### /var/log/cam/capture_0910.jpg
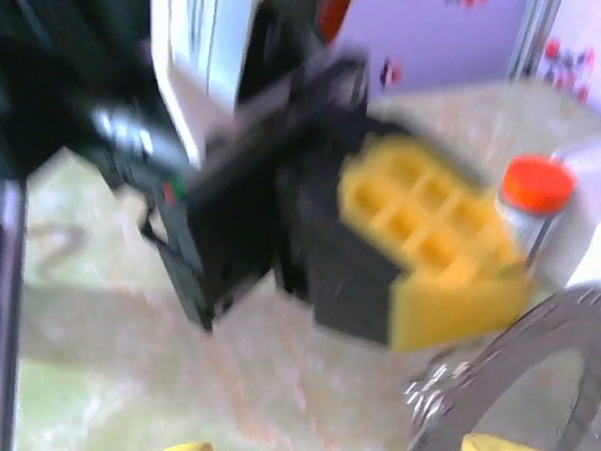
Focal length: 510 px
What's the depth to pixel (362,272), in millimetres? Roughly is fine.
142 millimetres
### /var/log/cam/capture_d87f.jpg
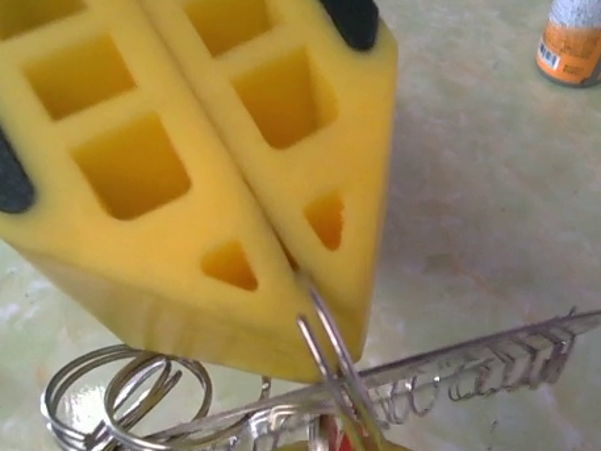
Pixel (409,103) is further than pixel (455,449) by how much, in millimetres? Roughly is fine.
140 millimetres
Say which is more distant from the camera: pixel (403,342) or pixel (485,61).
pixel (485,61)
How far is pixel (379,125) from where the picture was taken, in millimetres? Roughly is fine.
63 millimetres
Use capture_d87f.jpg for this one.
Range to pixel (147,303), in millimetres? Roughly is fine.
59 millimetres
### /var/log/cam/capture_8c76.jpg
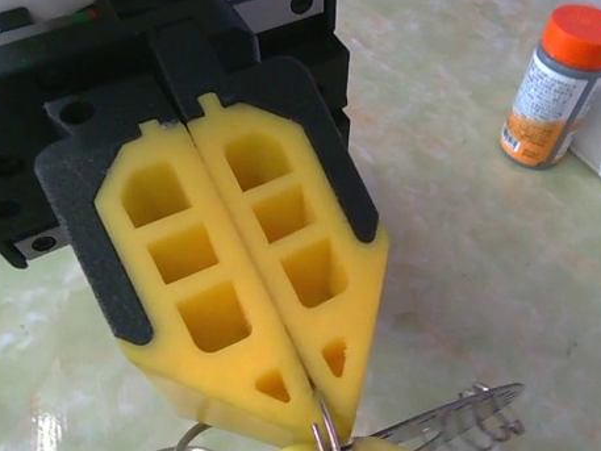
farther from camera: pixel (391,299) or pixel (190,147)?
pixel (391,299)
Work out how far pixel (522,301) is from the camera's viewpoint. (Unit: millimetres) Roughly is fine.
323 millimetres
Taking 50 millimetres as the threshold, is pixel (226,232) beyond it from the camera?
yes
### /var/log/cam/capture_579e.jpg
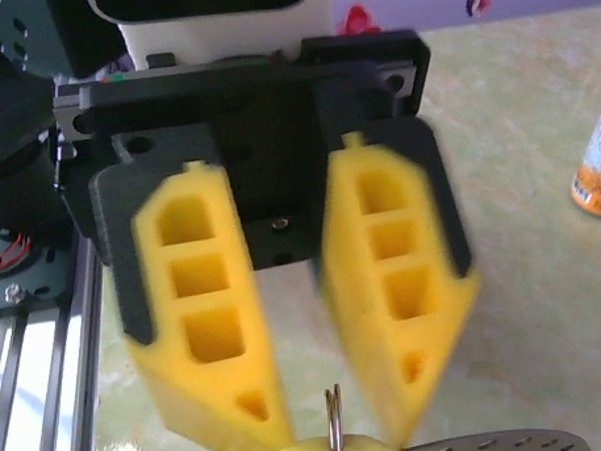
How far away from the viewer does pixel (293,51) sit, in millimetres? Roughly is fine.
147 millimetres
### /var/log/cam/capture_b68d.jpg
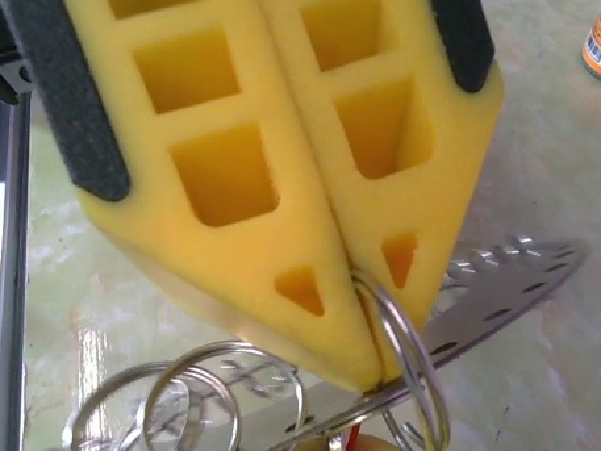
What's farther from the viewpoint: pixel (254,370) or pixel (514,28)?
pixel (514,28)
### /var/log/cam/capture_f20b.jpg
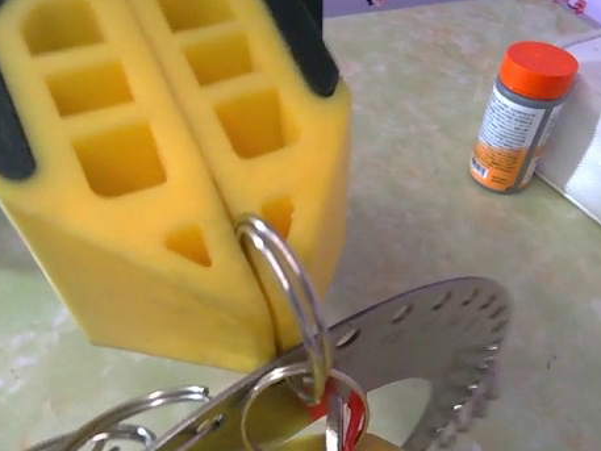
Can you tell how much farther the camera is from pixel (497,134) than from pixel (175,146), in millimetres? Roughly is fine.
322 millimetres
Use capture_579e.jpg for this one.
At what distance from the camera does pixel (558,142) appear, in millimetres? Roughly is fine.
473 millimetres
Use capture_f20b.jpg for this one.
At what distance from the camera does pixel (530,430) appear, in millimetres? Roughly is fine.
280 millimetres
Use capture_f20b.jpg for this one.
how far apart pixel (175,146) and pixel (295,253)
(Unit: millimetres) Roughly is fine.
21 millimetres
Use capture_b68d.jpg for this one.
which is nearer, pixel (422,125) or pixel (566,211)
pixel (422,125)
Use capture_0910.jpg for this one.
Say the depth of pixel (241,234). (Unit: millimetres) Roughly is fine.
159 millimetres
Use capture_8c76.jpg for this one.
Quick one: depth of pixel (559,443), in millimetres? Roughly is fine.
264 millimetres
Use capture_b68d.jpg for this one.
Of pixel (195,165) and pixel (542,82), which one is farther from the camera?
pixel (542,82)
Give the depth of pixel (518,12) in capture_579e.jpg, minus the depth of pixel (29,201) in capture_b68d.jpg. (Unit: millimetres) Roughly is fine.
439 millimetres
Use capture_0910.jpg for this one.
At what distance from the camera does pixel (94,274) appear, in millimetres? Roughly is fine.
454 millimetres
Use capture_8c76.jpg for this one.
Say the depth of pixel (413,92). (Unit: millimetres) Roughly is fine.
465 millimetres
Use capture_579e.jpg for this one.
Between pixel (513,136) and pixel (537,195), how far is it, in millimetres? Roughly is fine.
83 millimetres
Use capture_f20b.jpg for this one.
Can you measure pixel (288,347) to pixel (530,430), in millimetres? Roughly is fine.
272 millimetres
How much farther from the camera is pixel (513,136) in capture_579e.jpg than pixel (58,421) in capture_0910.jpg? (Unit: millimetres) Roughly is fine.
134 millimetres
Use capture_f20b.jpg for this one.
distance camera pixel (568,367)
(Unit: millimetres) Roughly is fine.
309 millimetres
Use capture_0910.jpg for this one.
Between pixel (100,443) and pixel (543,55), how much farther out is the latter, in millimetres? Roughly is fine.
466 millimetres
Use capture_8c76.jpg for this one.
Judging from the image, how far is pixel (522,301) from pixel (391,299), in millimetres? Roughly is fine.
87 millimetres
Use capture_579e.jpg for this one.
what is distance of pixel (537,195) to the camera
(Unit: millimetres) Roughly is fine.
426 millimetres
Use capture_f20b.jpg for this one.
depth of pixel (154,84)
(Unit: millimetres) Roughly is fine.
73 millimetres
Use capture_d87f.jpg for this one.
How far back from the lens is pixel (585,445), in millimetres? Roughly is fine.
216 millimetres
